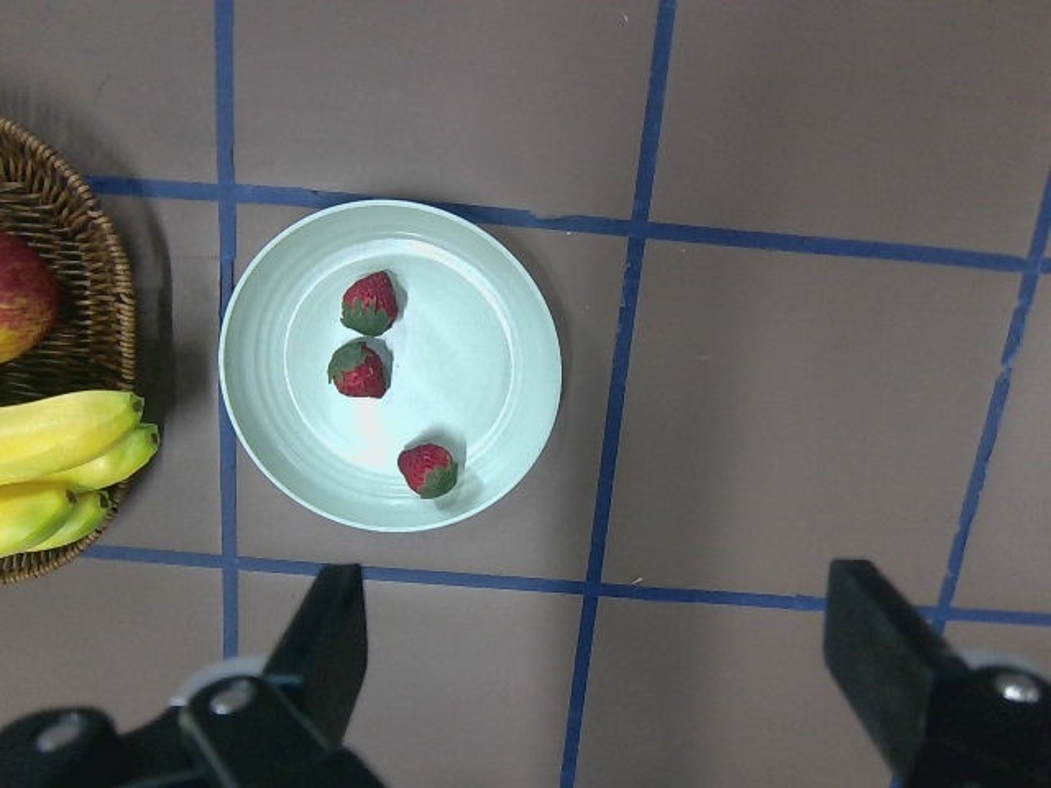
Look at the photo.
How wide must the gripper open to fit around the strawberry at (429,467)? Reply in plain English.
About 3.0 centimetres.

